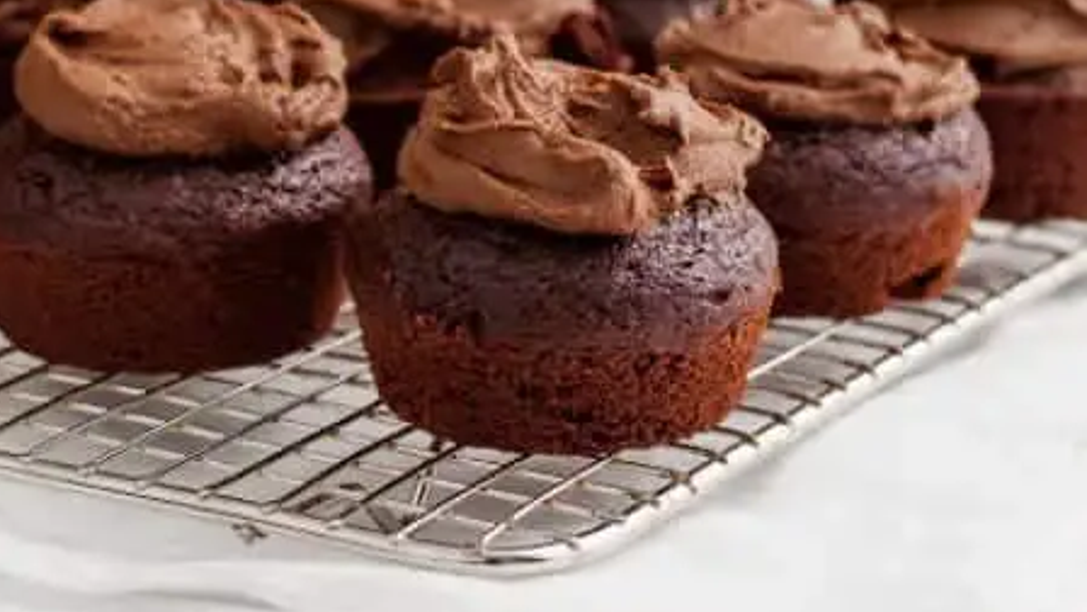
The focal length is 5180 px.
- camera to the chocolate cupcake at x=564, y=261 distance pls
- Approx. 85.7 centimetres.
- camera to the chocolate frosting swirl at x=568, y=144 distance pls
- Approx. 85.3 centimetres.
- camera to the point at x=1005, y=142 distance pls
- Approx. 98.3 centimetres.
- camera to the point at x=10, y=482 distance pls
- Approx. 84.0 centimetres.
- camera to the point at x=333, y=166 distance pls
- Approx. 91.6 centimetres.
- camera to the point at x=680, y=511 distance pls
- Approx. 82.6 centimetres.
